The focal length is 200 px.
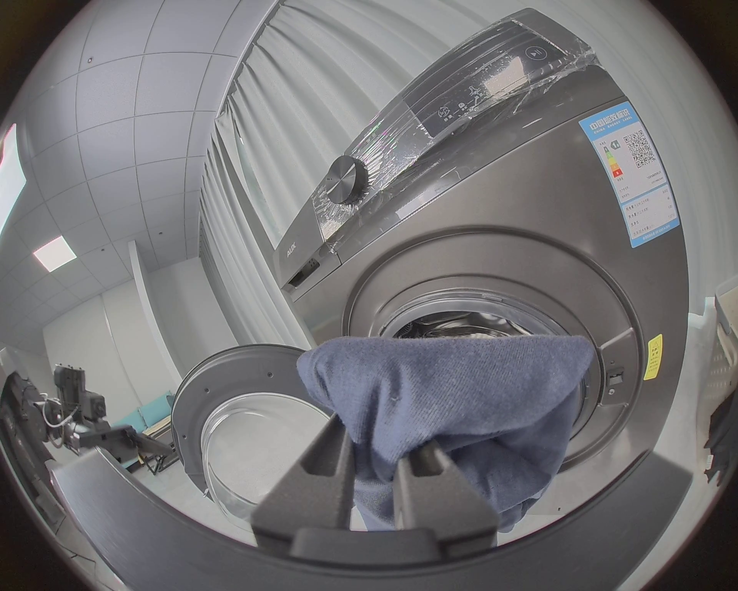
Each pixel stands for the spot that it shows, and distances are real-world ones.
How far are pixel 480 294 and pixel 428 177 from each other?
0.130 m

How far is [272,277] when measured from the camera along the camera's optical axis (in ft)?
4.324

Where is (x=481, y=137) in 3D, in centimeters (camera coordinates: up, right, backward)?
(13.5, 9.6, -12.9)

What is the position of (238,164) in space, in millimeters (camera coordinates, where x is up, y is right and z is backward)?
(1036, -1048, -1244)

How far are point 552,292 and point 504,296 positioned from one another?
0.160 ft

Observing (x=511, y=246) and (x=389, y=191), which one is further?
(x=389, y=191)

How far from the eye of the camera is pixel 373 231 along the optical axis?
237 mm

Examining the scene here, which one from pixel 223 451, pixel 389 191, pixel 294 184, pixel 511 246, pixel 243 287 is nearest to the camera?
pixel 511 246

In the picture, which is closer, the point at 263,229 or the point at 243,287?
the point at 263,229

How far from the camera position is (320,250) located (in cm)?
29.9

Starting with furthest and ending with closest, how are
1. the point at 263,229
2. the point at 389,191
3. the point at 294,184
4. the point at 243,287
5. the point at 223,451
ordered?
1. the point at 243,287
2. the point at 263,229
3. the point at 294,184
4. the point at 223,451
5. the point at 389,191

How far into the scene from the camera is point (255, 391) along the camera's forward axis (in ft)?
1.004

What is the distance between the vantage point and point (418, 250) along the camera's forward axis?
0.223 m

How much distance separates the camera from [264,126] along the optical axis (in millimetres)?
1019

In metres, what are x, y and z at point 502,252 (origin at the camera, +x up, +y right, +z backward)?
(0.040, 0.126, -0.167)

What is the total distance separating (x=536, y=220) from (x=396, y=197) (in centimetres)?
13.7

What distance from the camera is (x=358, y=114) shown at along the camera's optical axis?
69.4 centimetres

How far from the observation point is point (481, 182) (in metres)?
0.148

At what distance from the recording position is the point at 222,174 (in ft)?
4.558

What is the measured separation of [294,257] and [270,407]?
10.94 inches

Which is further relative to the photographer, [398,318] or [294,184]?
[294,184]

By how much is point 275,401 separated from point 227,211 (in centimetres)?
186.0

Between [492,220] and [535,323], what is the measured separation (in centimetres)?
11.2
